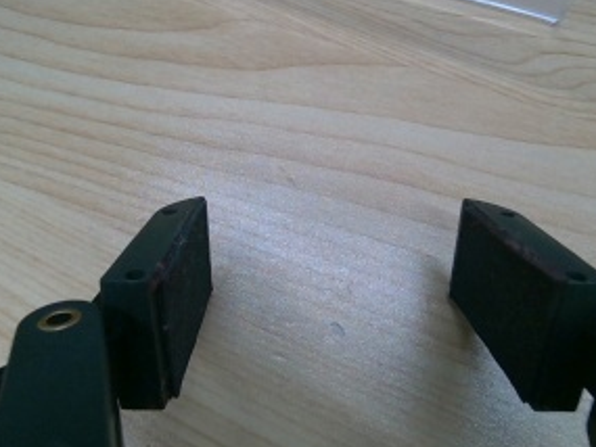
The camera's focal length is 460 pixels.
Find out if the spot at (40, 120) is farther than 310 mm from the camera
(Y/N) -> N.
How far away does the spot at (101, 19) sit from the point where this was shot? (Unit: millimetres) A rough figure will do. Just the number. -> 152
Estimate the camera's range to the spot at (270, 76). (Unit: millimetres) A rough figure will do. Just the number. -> 139
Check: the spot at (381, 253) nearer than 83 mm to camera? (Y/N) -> N.
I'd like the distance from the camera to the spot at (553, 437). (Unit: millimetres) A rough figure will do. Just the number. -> 92
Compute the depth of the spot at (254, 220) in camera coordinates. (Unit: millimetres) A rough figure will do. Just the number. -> 116
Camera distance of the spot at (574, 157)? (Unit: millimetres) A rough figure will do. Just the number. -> 125
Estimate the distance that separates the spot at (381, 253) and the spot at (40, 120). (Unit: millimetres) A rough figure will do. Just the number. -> 105
